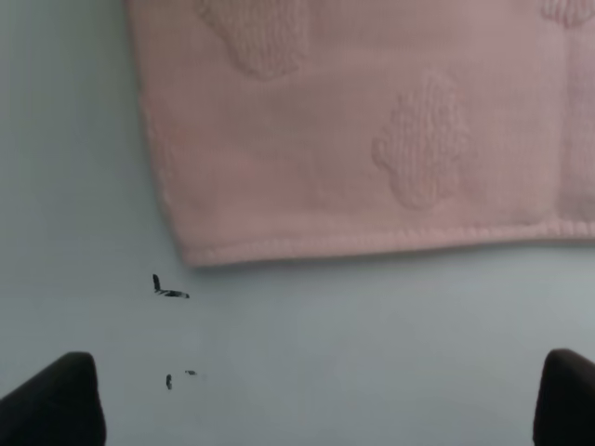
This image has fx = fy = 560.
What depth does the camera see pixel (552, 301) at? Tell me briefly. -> 6.9 in.
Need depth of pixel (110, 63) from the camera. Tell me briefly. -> Estimated at 6.6 in.
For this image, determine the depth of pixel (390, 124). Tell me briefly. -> About 6.3 in.
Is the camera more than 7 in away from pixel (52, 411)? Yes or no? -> No
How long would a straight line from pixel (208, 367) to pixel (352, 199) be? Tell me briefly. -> Around 3.3 in.
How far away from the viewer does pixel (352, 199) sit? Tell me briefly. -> Depth: 6.6 in.
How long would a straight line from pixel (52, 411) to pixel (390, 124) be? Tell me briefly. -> About 4.3 in, straight-line.
